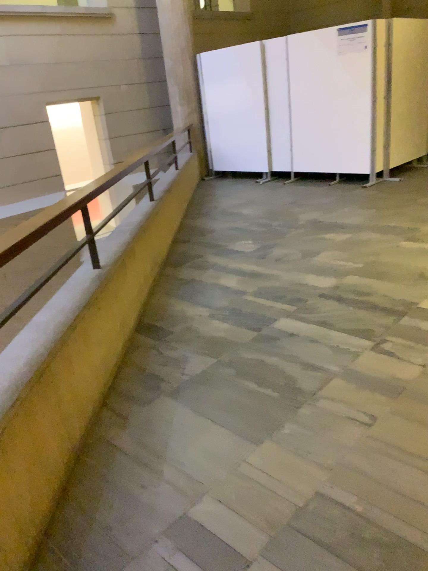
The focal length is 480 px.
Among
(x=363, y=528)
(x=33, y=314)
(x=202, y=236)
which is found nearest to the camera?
(x=363, y=528)

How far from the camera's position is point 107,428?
214 cm

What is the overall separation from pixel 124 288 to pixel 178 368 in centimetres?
71

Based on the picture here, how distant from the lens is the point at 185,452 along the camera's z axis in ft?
6.37

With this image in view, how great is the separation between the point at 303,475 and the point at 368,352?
932mm

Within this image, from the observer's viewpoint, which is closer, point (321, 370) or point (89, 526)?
point (89, 526)

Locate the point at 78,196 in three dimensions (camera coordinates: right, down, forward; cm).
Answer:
(-69, -42, 242)

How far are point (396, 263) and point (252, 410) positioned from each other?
6.63 feet

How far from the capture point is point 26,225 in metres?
1.93

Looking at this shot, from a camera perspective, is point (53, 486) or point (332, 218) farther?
point (332, 218)

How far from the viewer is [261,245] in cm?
437

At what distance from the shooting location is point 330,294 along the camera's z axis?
3215 mm

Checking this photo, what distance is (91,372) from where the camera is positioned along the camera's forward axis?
2.26 m

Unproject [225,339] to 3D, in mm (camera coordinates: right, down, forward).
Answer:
(72, 353, 2807)

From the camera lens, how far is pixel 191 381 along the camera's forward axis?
242 cm

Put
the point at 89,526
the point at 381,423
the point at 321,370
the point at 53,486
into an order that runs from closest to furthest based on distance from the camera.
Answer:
the point at 89,526 < the point at 53,486 < the point at 381,423 < the point at 321,370

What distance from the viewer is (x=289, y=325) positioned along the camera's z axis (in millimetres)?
2867

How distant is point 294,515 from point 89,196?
73.1 inches

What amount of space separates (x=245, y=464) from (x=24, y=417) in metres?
0.84

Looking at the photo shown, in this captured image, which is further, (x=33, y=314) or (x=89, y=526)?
(x=33, y=314)

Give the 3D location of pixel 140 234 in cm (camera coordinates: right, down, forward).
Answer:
(-56, -35, 367)

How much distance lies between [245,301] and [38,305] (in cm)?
150

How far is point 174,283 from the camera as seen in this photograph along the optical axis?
3.75m
